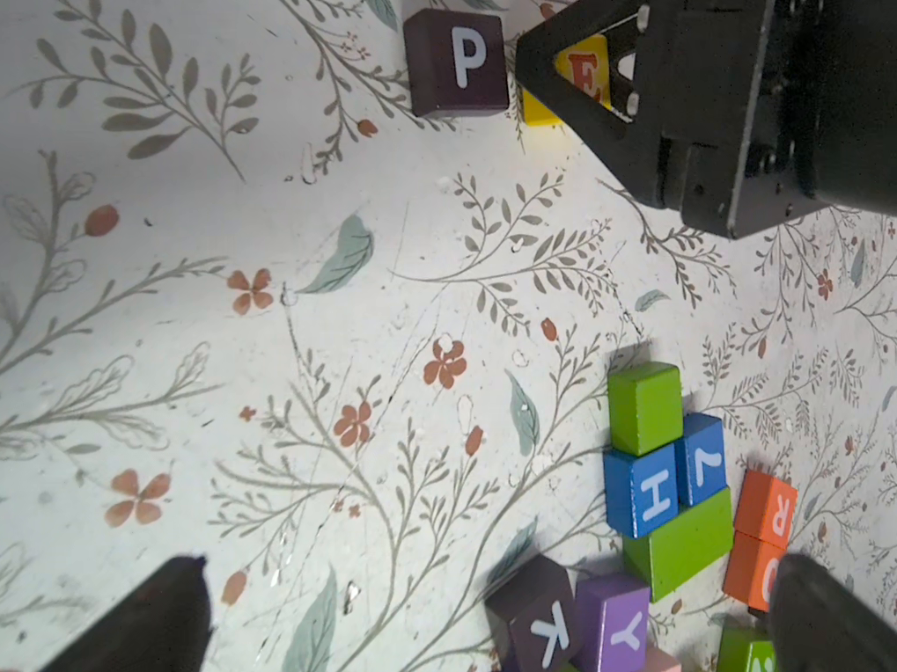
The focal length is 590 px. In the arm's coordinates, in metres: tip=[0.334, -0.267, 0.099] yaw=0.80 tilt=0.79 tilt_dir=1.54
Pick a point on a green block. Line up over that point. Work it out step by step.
Green block: pixel (647, 408)
Where the gripper would land: (313, 439)
Gap right in the image ≈ 0.134 m
Gap up in the image ≈ -0.007 m, ignoring height (the point only appears above the landing spot because of the viewpoint)
Image right, in the arm's axes = (cos(yaw), sin(yaw)) = (cos(0.80), sin(0.80)) = (0.697, 0.717)
Image up, in the arm's axes = (-sin(yaw), cos(yaw)) = (-0.717, 0.697)
Move = gap right × image right + gap up × image up = 0.134 × (0.697, 0.717) + (-0.007) × (-0.717, 0.697) = (0.098, 0.091) m
New position = tip + move = (0.334, -0.267) + (0.098, 0.091) = (0.432, -0.176) m
Length of the move = √(0.098² + 0.091²) = 0.134 m
Lined up before moving (within 0.02 m)? 0.134 ≥ 0.02, so no
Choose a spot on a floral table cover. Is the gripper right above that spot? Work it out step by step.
Floral table cover: pixel (125, 303)
Where the gripper would land: (313, 439)
Gap right in the image ≈ -0.047 m
Gap up in the image ≈ 0.040 m
Image right, in the arm's axes = (cos(yaw), sin(yaw)) = (cos(0.80), sin(0.80)) = (0.697, 0.717)
Image up, in the arm's axes = (-sin(yaw), cos(yaw)) = (-0.717, 0.697)
Move = gap right × image right + gap up × image up = -0.047 × (0.697, 0.717) + 0.040 × (-0.717, 0.697) = (-0.061, -0.006) m
New position = tip + move = (0.334, -0.267) + (-0.061, -0.006) = (0.273, -0.273) m
Length of the move = √((-0.061)² + (-0.006)²) = 0.061 m
Lined up (within 0.02 m)? 0.061 ≥ 0.02, so no
